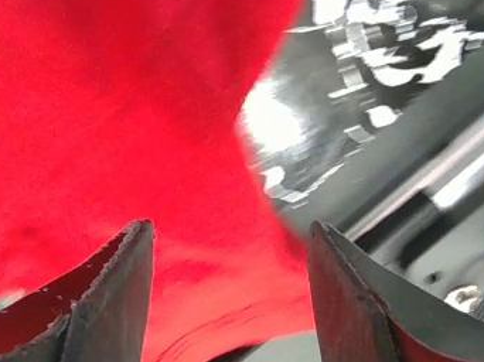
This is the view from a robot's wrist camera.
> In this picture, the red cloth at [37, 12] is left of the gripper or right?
Left, judging by the image.
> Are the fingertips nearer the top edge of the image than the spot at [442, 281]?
Yes.
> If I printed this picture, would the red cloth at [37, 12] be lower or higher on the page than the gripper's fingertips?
The red cloth at [37, 12] is higher in the picture.
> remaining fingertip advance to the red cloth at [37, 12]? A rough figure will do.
Roughly 0.06 m ahead of the tips.
